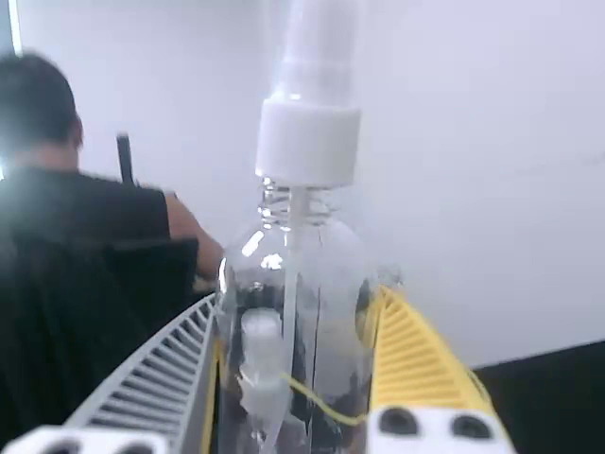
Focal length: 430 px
From where this photo was taken, how far away is the point at <442, 401>?

Approximately 0.10 meters.

Q: distance between the point at <438, 189> and the point at <129, 25>?

Approximately 1.24 meters.

the depth at the point at <438, 189>?

Approximately 0.85 meters.

Judge whether the point at <90, 73> lies more than 0.8 meters away from the camera.

Yes.

What distance is there between the point at <501, 165> and the point at <233, 71>?

Approximately 0.98 meters.

Which lies at the greater depth: the point at <128, 25> or the point at <501, 165>?

The point at <128, 25>.

